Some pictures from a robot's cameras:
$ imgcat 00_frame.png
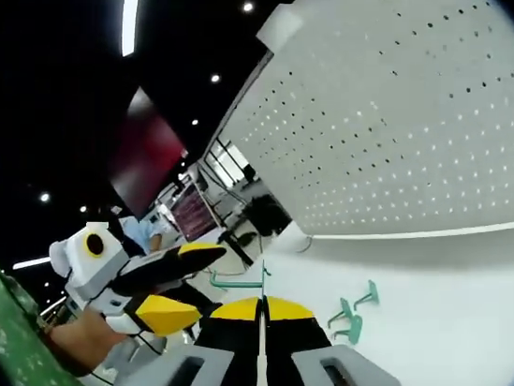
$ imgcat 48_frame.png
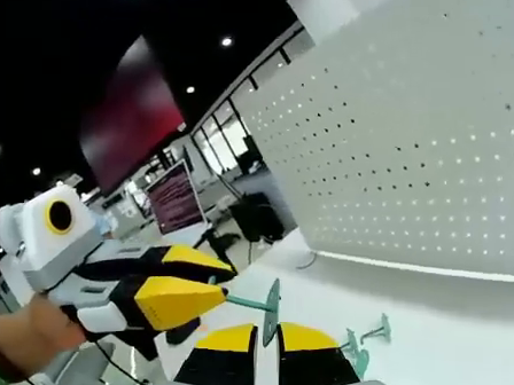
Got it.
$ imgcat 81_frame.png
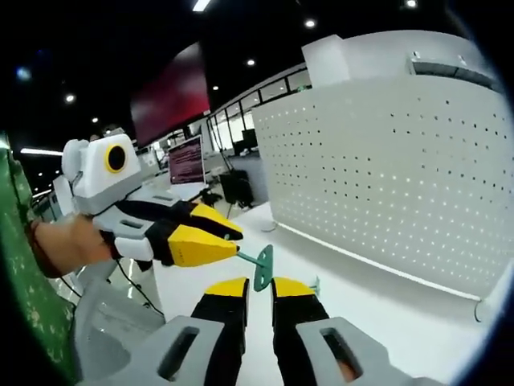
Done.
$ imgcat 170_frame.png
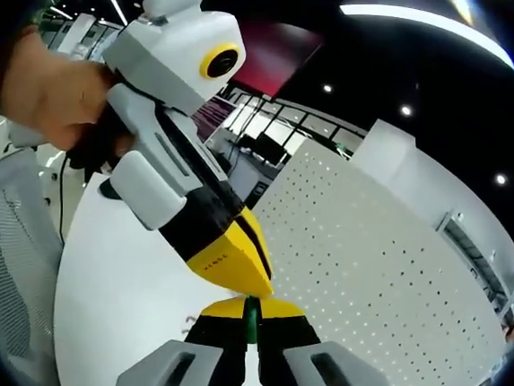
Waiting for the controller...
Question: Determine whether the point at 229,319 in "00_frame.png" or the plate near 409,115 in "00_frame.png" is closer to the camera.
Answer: point at 229,319 in "00_frame.png"

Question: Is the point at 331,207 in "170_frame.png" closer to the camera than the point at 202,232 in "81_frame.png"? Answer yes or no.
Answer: no

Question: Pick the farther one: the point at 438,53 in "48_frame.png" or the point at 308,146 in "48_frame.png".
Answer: point at 308,146 in "48_frame.png"

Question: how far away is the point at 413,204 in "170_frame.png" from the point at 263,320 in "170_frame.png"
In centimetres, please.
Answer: 285

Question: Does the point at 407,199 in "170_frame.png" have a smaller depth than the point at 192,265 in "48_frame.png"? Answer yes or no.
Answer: no

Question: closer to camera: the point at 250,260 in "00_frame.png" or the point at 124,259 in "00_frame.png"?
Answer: point at 124,259 in "00_frame.png"

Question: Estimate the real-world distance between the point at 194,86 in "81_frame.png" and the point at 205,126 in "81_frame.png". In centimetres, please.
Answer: 588

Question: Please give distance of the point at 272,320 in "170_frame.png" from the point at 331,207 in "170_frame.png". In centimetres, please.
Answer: 33

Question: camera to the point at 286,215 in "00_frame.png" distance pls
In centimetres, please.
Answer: 262

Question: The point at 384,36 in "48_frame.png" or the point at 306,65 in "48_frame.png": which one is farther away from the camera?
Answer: point at 306,65 in "48_frame.png"

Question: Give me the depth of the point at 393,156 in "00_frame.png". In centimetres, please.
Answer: 22

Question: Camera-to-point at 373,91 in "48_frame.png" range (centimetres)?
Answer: 25

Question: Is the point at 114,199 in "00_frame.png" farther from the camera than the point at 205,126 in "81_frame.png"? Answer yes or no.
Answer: no

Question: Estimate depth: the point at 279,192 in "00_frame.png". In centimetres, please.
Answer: 49

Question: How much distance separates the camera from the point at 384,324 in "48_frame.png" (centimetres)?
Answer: 25

